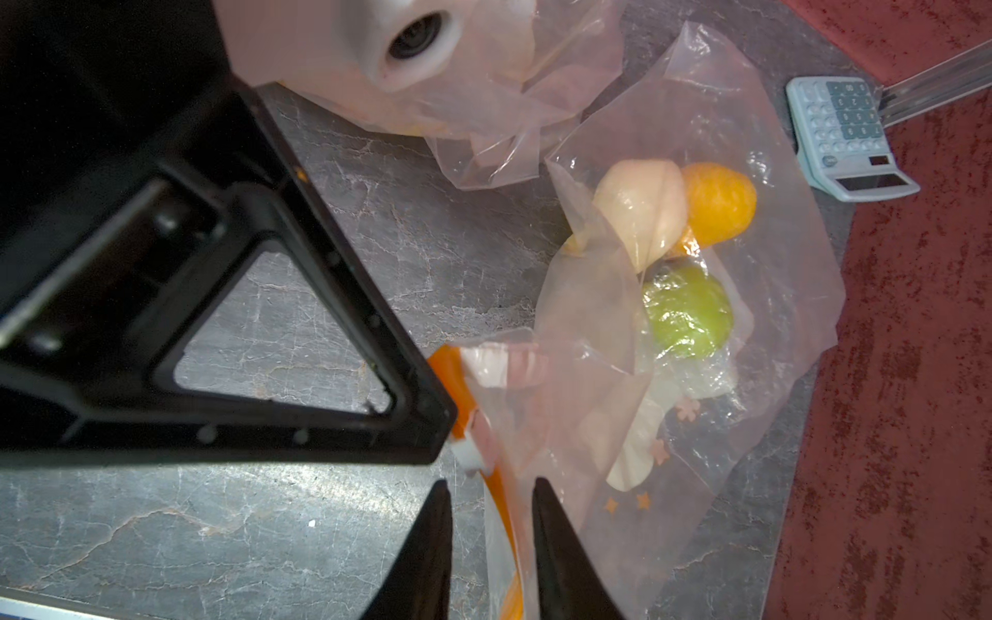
**If you kept only the pixel columns with index below width / 2, would the part of the zip-top bag at [762, 375] still be visible?**
No.

**After turning this image 90 degrees to the left, is the orange fruit at [719, 200] in the bottom or top half?**
Top.

